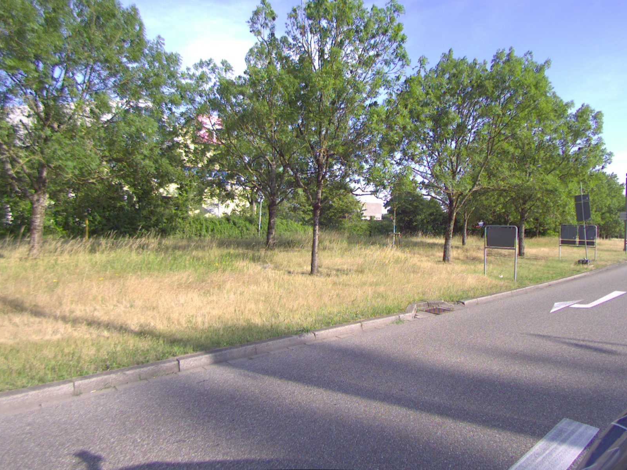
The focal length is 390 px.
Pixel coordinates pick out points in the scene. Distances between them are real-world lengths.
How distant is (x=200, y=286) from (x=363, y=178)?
6.48m

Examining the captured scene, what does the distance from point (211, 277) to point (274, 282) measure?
1.61m

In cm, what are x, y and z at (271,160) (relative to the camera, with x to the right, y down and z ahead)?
(-207, -356, 1933)

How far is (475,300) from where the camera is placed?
8798 mm

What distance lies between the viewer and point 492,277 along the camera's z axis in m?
11.7

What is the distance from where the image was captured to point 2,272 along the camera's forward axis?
31.1 feet

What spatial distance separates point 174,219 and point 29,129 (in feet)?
52.3

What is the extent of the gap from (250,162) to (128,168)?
6.74 meters

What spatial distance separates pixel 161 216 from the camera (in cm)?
2864

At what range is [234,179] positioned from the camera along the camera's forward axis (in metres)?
22.8

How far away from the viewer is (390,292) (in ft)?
29.3

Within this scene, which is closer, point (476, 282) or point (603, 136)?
point (476, 282)

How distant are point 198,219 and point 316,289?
23.4 m

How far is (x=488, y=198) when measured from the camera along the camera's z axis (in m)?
29.7

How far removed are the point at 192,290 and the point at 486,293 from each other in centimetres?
695

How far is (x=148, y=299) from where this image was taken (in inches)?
317

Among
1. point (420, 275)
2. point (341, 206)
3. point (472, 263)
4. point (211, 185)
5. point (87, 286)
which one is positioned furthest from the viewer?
point (341, 206)

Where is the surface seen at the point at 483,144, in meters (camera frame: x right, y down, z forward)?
(8.46, -4.31, 19.32)

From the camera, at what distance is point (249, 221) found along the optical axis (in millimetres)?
33385

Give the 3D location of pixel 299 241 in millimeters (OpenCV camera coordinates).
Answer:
(-856, 355, 23196)

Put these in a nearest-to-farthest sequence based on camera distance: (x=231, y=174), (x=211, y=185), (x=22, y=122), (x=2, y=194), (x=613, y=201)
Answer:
1. (x=22, y=122)
2. (x=211, y=185)
3. (x=231, y=174)
4. (x=2, y=194)
5. (x=613, y=201)

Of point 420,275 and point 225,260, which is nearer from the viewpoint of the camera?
point 420,275
